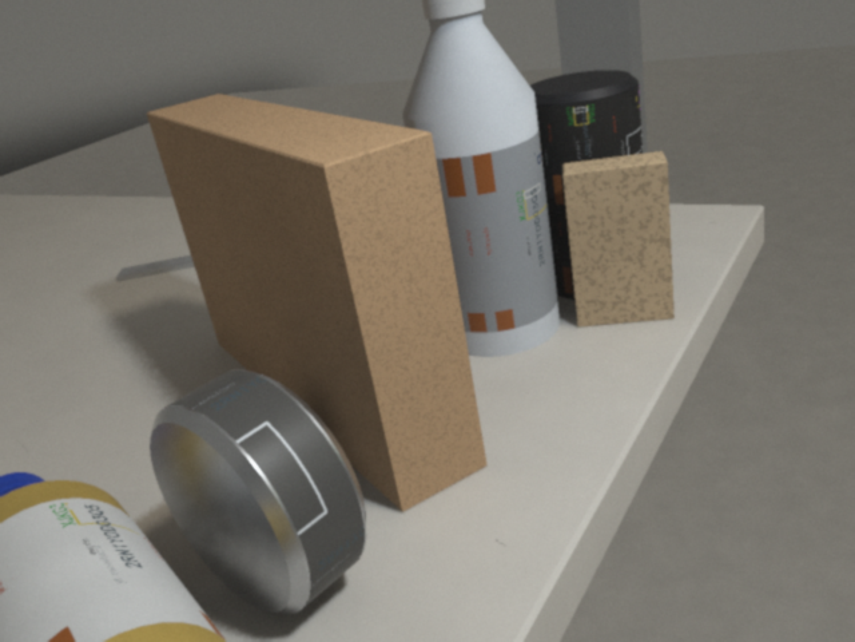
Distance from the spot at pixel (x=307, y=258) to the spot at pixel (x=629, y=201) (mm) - 185 mm
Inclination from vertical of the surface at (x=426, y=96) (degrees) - 30°
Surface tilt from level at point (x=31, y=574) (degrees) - 10°
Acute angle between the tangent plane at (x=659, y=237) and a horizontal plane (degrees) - 90°
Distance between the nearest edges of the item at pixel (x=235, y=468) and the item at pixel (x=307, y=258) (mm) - 35 mm
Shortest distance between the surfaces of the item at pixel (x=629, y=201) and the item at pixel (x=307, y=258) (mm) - 113 mm
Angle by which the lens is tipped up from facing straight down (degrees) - 65°
